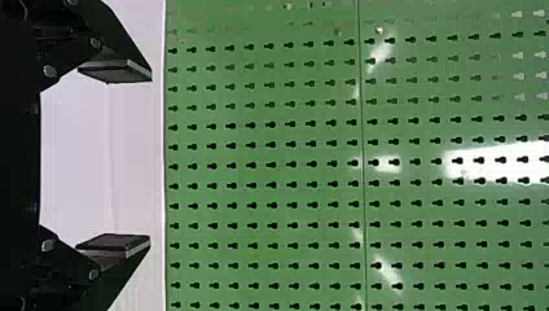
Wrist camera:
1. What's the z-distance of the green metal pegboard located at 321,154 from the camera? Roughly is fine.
Its depth is about 69 cm.
